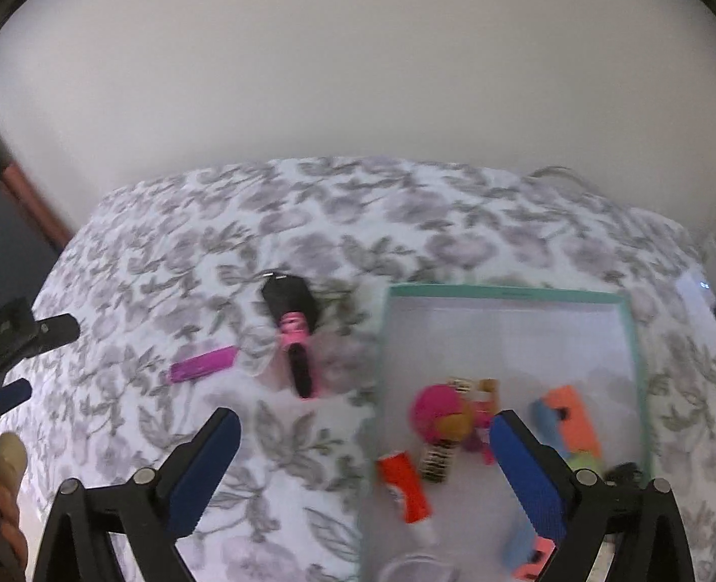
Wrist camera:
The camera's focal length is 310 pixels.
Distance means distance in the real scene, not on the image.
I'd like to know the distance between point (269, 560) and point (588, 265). The distance from point (269, 560) to point (588, 265) is 42.3cm.
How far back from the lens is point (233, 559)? Along the camera's viewing axis, point (233, 559) is 17.1cm out.
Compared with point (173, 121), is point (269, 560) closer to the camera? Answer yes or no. Yes.
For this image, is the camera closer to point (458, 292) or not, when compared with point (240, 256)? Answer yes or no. Yes.
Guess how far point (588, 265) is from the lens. Point (588, 265) is at a depth of 27.5cm.
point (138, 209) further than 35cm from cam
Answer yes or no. Yes.
